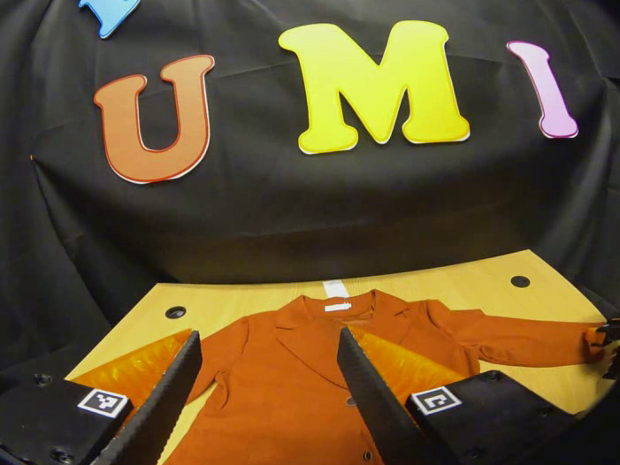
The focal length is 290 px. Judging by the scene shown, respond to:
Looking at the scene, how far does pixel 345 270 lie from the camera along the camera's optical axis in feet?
0.937

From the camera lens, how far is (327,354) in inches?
7.47

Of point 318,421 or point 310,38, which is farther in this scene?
point 310,38

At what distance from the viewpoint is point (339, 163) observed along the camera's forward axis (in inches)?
8.97

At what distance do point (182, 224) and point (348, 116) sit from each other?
0.191m

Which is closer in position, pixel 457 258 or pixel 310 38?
pixel 310 38

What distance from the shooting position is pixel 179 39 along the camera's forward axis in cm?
18.5

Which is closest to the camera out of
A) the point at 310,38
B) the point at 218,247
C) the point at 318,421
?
the point at 318,421

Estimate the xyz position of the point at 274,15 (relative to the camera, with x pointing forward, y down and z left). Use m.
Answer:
(0.178, -0.216, 0.023)

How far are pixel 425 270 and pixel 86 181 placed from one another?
383 mm

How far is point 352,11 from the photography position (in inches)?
6.85

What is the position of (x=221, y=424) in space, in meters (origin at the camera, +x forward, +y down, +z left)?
(0.127, 0.134, 0.047)

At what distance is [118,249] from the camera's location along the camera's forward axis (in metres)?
0.277

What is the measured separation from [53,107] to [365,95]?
33.9cm

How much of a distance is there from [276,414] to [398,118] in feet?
0.855

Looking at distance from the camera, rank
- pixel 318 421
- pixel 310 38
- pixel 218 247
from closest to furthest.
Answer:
1. pixel 318 421
2. pixel 310 38
3. pixel 218 247

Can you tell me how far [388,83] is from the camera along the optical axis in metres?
0.199

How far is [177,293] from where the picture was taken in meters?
0.287

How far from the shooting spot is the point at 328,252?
0.272m

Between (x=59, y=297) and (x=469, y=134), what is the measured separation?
0.493 metres

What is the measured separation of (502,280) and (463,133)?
17.6 cm

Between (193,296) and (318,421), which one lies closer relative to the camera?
(318,421)

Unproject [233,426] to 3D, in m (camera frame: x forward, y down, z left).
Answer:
(0.126, 0.133, 0.040)
